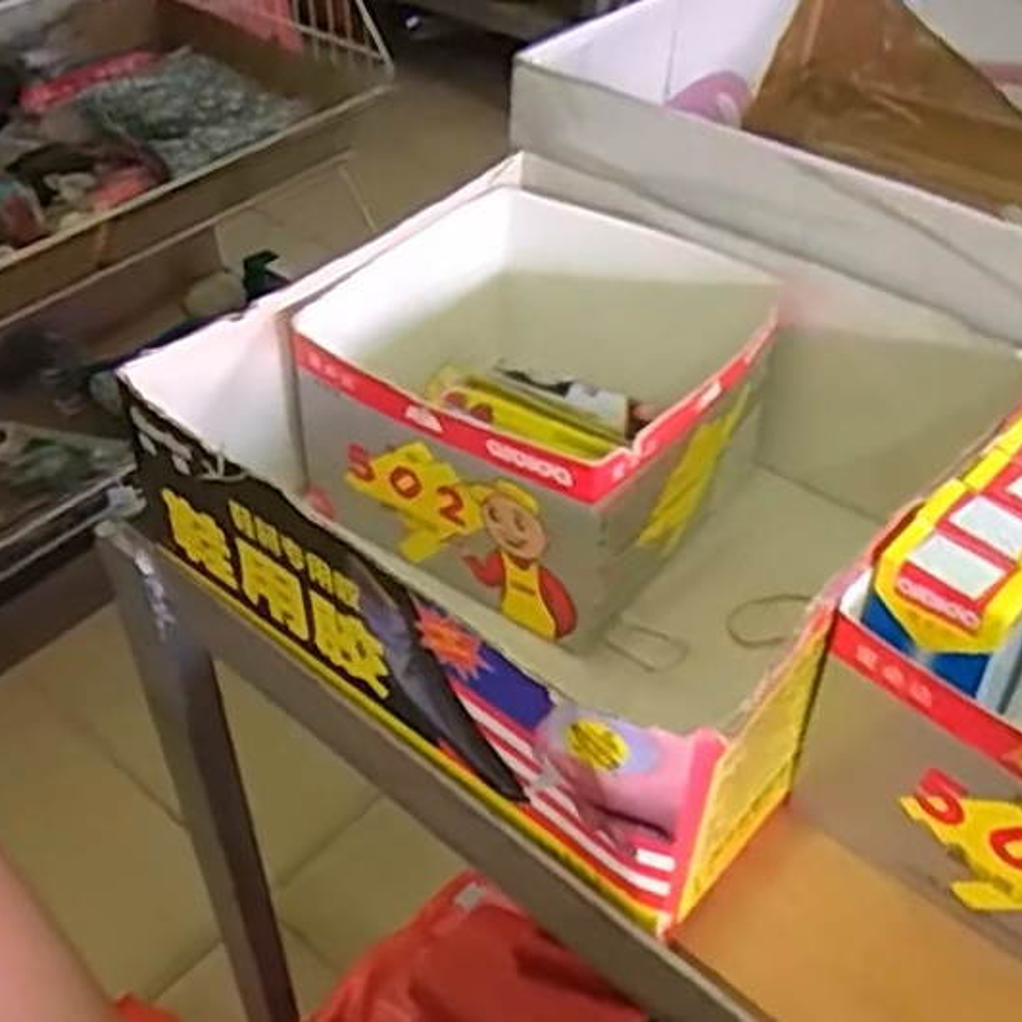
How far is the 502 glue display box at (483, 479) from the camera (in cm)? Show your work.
Opposite edges: (298, 310), (702, 511)
Actual span ≈ 18.7 cm
Span in pixels = √((702 − 298)² + (511 − 310)²) = 451 px
Focal length ≈ 1220 px
Depth = focal length × actual span / span in pixels = 1220 × 18.7 / 451 = 50.6 cm
